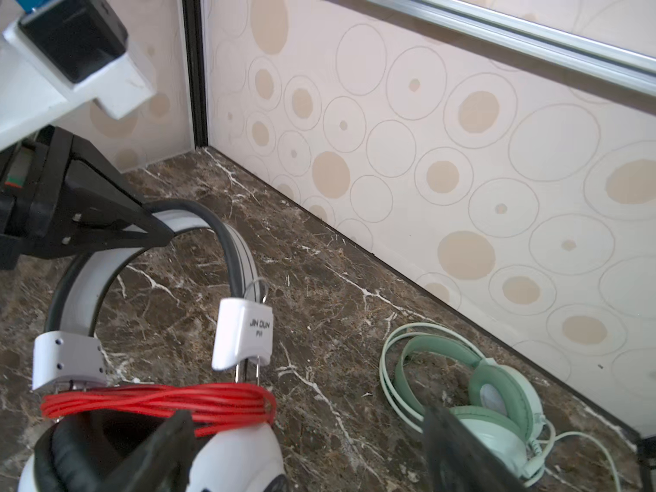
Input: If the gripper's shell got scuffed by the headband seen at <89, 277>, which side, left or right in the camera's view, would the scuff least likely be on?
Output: Right
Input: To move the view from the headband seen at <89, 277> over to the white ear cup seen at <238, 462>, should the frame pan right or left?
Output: Right
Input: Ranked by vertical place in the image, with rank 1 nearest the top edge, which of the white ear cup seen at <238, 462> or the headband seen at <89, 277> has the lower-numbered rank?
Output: The headband
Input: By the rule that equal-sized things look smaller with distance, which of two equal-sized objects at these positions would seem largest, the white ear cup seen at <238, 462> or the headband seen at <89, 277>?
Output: The white ear cup
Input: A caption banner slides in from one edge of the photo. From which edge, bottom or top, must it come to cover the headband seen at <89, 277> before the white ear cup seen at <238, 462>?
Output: Top
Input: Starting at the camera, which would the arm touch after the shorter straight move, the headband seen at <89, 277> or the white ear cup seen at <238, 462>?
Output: The white ear cup
